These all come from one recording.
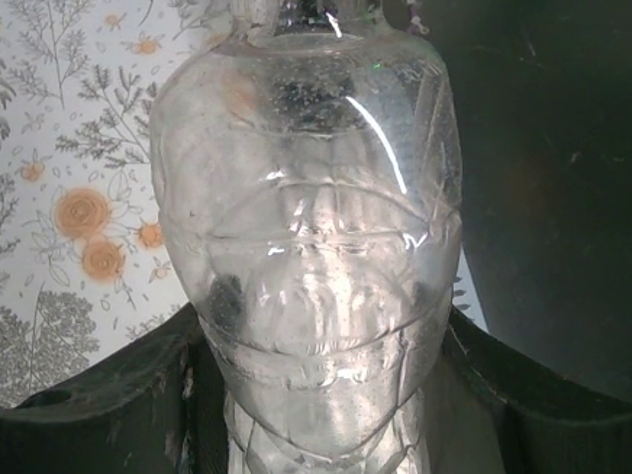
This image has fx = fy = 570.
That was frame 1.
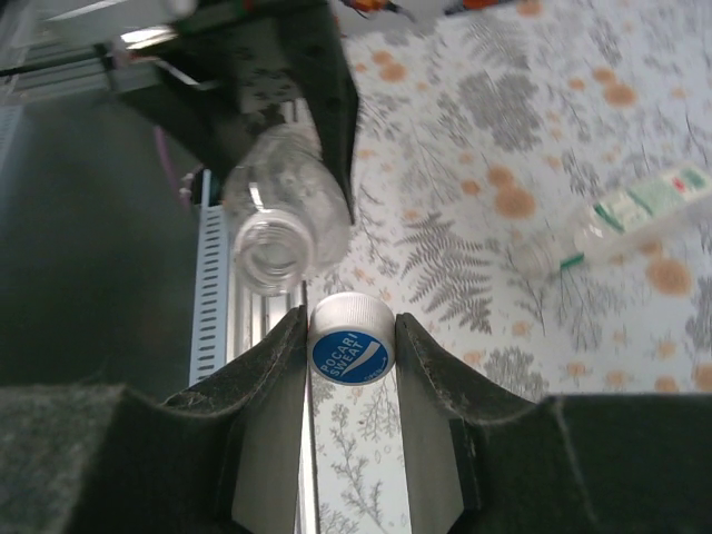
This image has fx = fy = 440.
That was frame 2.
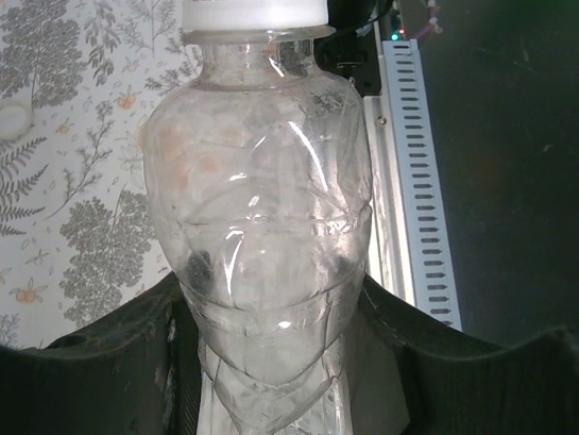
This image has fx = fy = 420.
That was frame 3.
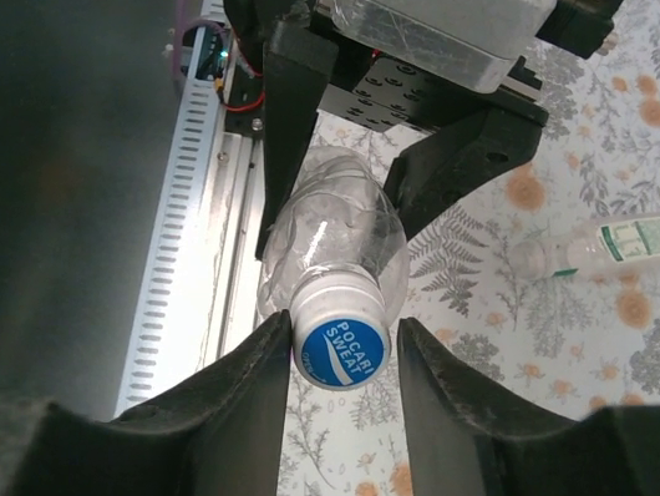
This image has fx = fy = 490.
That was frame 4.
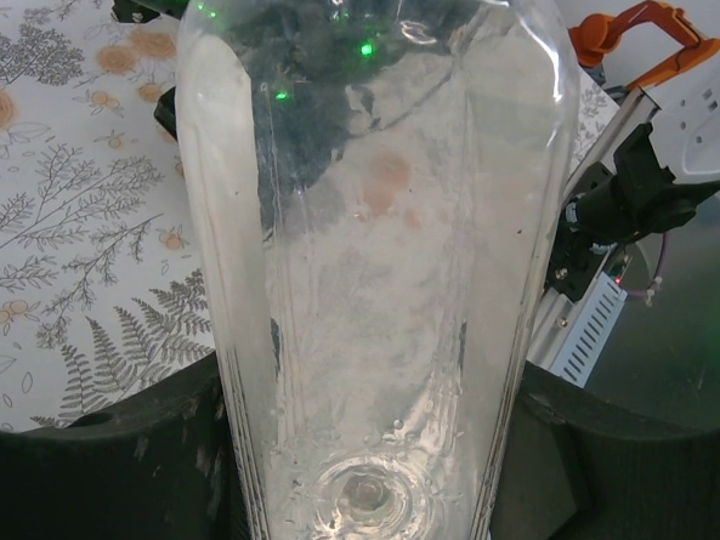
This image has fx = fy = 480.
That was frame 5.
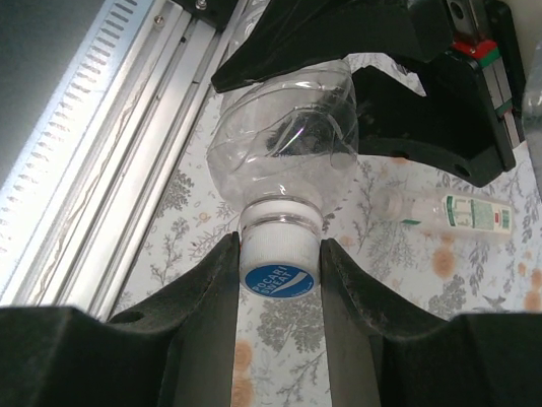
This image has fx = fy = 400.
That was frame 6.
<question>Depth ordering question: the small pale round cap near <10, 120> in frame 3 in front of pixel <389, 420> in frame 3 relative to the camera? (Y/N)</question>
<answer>N</answer>
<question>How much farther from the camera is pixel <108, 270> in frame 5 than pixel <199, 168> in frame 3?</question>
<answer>10.0 inches</answer>
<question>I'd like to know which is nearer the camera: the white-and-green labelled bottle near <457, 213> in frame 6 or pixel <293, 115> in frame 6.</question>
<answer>pixel <293, 115> in frame 6</answer>
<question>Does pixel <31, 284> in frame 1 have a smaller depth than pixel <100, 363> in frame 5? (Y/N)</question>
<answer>N</answer>
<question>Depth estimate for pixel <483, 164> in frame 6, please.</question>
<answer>6.1 inches</answer>
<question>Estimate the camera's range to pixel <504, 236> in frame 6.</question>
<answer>20.4 inches</answer>
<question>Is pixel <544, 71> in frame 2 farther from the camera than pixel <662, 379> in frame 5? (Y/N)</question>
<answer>Y</answer>
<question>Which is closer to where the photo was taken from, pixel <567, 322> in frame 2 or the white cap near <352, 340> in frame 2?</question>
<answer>the white cap near <352, 340> in frame 2</answer>
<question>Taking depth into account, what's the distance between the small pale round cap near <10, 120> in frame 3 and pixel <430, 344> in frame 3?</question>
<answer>18.0 inches</answer>
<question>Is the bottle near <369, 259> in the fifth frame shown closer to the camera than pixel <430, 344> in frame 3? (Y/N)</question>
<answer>N</answer>
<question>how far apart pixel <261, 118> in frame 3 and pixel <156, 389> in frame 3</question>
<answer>2.3 inches</answer>
